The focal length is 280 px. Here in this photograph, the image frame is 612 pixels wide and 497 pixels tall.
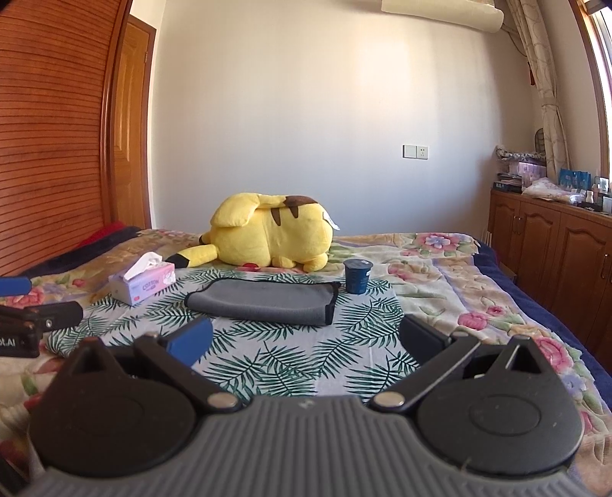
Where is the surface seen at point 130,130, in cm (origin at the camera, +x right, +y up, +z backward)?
(-122.1, 82.7, -154.8)

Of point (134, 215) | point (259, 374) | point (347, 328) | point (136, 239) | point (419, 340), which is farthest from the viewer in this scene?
point (134, 215)

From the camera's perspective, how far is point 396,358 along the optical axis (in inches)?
15.46

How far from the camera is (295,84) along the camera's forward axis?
1.577 metres

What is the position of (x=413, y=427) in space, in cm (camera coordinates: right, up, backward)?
(2.2, -3.6, -4.7)

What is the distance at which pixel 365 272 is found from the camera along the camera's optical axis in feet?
1.981

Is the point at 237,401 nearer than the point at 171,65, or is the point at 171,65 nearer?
the point at 237,401

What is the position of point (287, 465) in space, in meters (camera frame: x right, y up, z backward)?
(-0.003, -0.037, -0.038)

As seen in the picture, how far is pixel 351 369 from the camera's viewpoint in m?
0.370

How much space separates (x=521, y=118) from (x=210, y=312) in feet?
7.141

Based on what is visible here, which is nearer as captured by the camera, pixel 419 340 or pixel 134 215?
pixel 419 340

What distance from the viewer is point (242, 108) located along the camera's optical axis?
1.656m

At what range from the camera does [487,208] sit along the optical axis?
1.631 m

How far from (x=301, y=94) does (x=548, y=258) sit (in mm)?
1678

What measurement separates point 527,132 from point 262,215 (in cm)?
193.3

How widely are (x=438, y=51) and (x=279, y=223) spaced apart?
1660 millimetres

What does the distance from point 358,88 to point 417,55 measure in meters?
0.487

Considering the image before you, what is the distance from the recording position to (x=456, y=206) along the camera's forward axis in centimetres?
166.5

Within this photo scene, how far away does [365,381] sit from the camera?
1.135 ft

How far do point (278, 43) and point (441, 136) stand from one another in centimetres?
123.1

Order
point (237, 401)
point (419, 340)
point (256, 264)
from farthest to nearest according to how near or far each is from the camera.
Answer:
point (256, 264) > point (419, 340) > point (237, 401)

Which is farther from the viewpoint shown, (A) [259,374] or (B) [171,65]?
(B) [171,65]

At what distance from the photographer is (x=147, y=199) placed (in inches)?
72.63
